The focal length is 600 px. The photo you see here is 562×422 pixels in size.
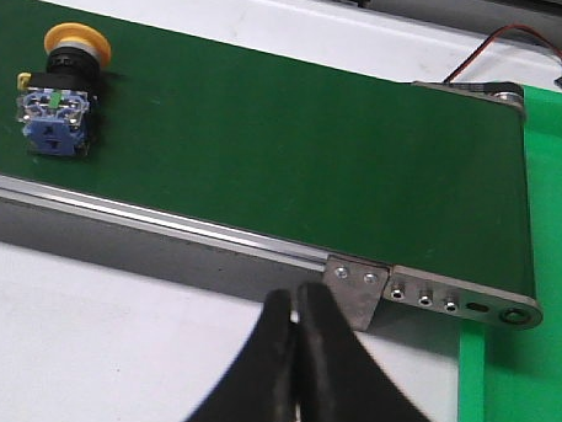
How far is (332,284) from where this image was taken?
0.331 m

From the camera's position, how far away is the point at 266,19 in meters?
0.535

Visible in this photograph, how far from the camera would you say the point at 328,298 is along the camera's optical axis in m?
0.105

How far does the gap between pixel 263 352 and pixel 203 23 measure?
1.552 ft

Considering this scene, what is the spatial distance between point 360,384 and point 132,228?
0.264m

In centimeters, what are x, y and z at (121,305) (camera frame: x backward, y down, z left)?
(-35.9, 5.4, 9.3)

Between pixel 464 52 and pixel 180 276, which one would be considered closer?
pixel 180 276

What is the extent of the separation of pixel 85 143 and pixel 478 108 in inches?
9.71

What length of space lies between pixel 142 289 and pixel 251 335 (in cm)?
28.5

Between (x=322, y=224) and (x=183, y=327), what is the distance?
0.338 feet

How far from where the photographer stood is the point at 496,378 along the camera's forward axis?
1.156 feet

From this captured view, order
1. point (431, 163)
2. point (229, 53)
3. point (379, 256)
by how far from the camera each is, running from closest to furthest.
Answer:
1. point (379, 256)
2. point (431, 163)
3. point (229, 53)

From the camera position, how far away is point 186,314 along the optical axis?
14.20 inches

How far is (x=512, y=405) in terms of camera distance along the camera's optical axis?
344 millimetres

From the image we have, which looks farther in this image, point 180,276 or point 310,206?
point 180,276

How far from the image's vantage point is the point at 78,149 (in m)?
0.330

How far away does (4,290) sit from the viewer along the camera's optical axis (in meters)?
0.356

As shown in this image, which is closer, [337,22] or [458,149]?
[458,149]

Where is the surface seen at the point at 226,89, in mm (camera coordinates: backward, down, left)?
(-380, -77, 34)

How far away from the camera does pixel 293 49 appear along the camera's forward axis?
51.3 cm

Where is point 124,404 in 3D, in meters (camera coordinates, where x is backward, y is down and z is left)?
(-0.327, 0.100, 0.081)

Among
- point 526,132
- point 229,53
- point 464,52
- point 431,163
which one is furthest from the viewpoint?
point 464,52

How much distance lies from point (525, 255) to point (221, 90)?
0.203 metres
